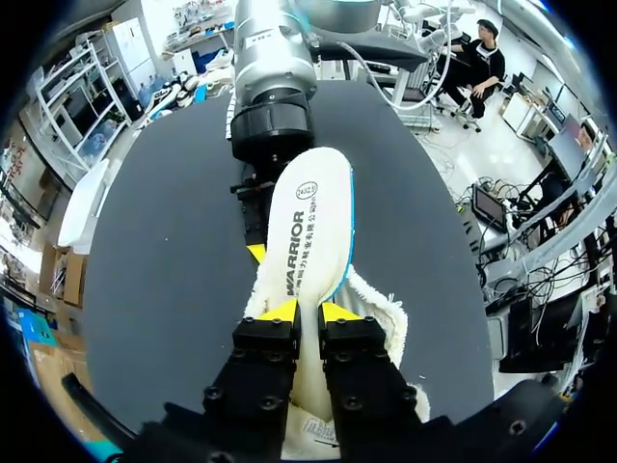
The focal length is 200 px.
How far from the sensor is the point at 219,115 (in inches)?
14.75

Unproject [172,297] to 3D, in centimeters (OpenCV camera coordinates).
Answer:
(-17.5, 9.0, 20.3)

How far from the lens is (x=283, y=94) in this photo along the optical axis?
0.579 feet

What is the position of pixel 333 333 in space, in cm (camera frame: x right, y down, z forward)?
(1.0, 4.7, 8.0)

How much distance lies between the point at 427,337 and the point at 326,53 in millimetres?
1161

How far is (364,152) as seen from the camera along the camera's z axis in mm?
298

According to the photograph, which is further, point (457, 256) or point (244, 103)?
point (457, 256)

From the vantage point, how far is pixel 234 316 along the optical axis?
0.20 metres

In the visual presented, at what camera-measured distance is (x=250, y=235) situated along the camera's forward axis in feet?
0.70

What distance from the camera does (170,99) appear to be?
785mm

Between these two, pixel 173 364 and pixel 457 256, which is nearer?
pixel 173 364

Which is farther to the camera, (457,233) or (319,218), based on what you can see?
(457,233)

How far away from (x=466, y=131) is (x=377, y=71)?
46.87 inches

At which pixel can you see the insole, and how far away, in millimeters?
[308, 222], 117 millimeters

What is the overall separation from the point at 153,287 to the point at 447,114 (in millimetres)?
2779

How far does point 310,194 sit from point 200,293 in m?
0.19

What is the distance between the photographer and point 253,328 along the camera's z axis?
0.272 ft

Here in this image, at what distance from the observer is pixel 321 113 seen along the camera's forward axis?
35.2cm
